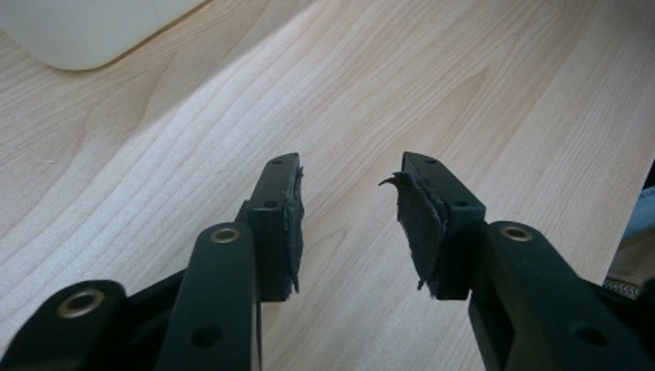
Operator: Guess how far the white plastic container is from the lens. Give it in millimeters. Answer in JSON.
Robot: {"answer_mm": 165}
